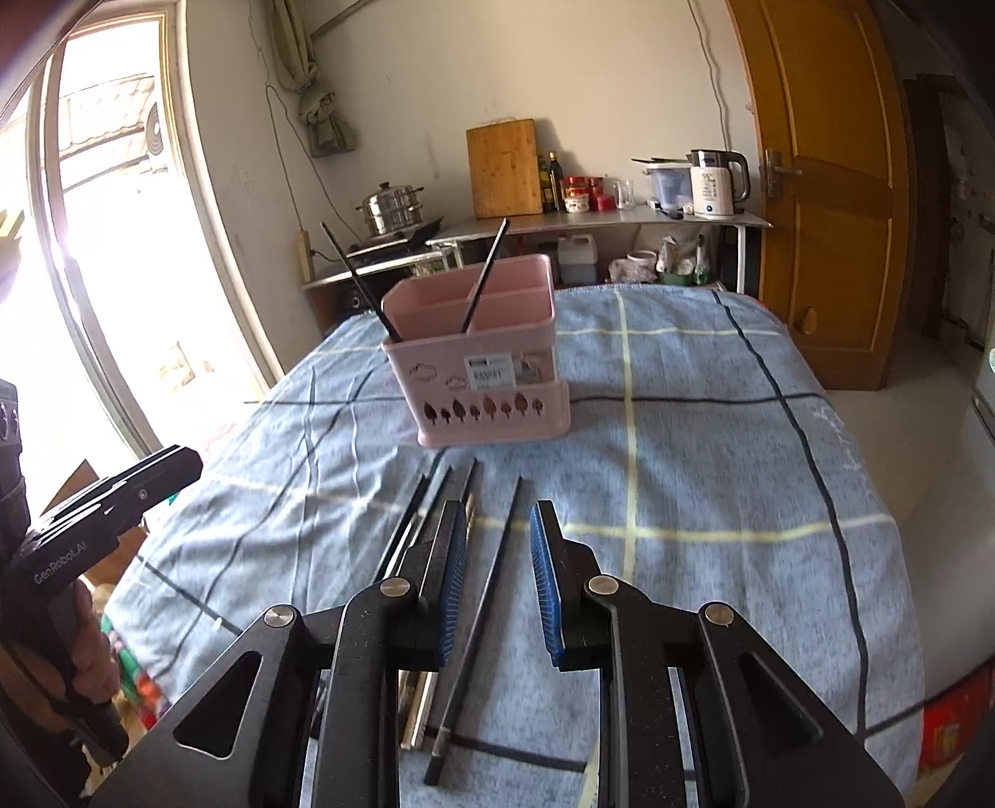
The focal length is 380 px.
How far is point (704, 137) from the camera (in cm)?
108.2
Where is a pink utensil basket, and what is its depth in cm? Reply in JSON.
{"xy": [482, 385], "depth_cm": 32.2}
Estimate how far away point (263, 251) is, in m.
1.249
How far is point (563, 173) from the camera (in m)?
1.373
